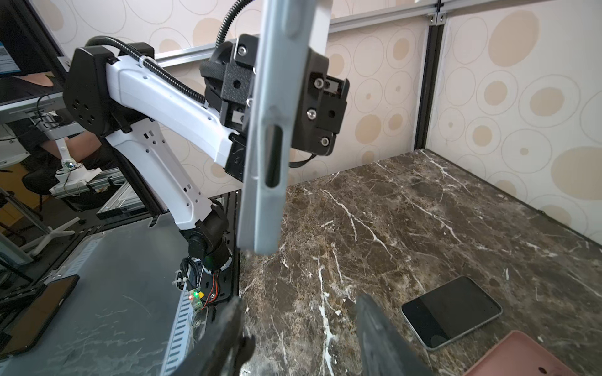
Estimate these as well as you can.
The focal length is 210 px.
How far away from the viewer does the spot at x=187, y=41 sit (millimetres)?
547 millimetres

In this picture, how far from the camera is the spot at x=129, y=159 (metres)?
0.34 metres

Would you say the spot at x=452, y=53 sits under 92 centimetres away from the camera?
yes

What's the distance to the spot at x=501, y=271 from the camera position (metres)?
0.40 metres

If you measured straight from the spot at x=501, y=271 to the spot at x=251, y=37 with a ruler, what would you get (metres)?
0.54 metres

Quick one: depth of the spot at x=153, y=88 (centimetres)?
27 centimetres

